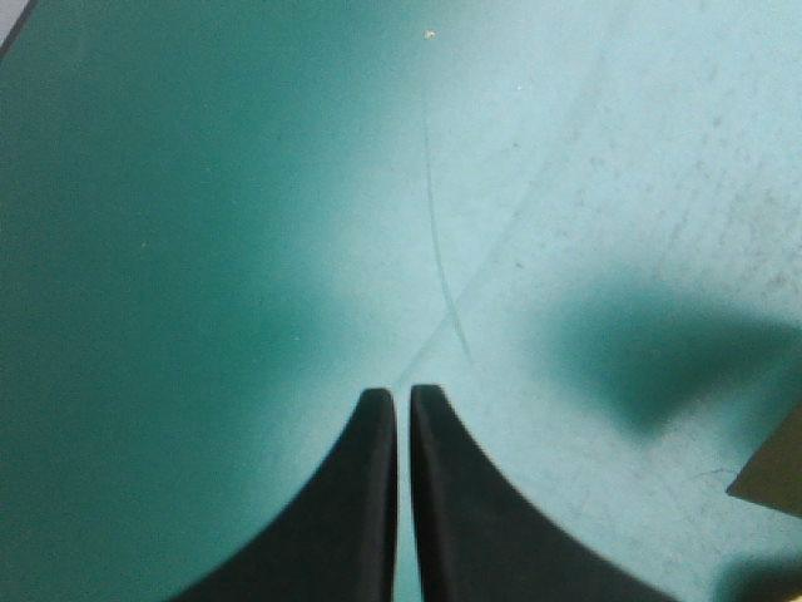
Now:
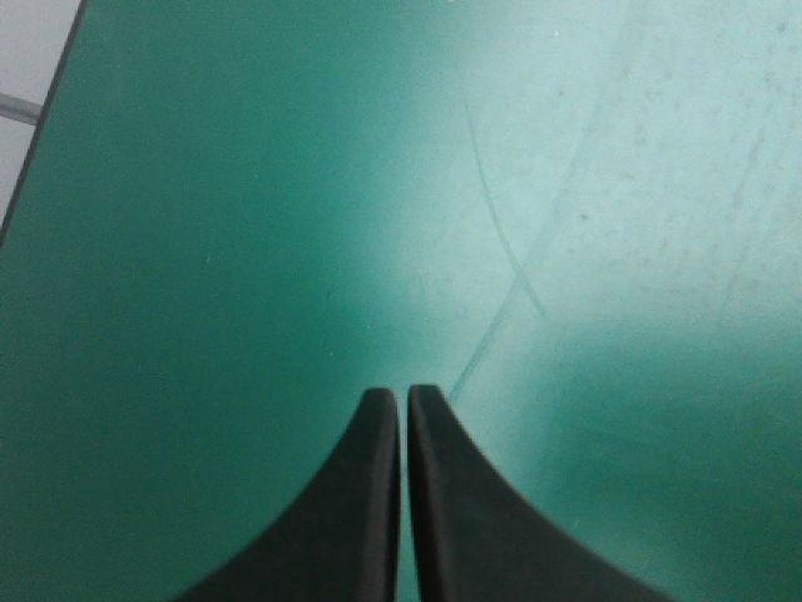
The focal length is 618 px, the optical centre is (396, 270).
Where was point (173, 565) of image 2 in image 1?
[54, 558]
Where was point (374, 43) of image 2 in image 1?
[346, 64]
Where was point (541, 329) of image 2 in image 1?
[464, 365]
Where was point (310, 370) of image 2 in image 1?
[231, 376]
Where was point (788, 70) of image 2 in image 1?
[717, 161]
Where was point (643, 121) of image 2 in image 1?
[585, 184]
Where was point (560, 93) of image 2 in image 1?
[515, 145]
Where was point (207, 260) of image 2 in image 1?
[142, 249]
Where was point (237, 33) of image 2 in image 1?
[211, 27]
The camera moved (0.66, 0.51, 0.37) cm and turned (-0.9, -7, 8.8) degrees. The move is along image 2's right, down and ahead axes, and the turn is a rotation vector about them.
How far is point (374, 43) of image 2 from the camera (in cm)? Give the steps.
Match in image 1: (346, 64)
Lens distortion: small
With the camera's turn undone = (346, 64) rotated by (0.9, 7, -8.8) degrees = (390, 59)
Disparity in x = 390 - 374 = 16 px
Pixels from centre = 390 - 396 = -6 px
Depth = (focal length · move right - pixels from centre · move ahead) / disparity = (618 · 0.66 - (-6) · 0.37) / 16 = (407.88 - (-2.22)) / 16 = 410.1 / 16 = 25.6 cm
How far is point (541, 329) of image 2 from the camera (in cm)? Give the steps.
Match in image 1: (464, 365)
Lens distortion: small
With the camera's turn undone = (464, 365) rotated by (0.9, 7, -8.8) degrees = (555, 340)
Disparity in x = 555 - 541 = 14 px
Pixels from centre = 555 - 396 = 159 px
Depth = (focal length · move right - pixels from centre · move ahead) / disparity = (618 · 0.66 - 159 · 0.37) / 14 = (407.88 - 58.83) / 14 = 349.05 / 14 = 24.9 cm
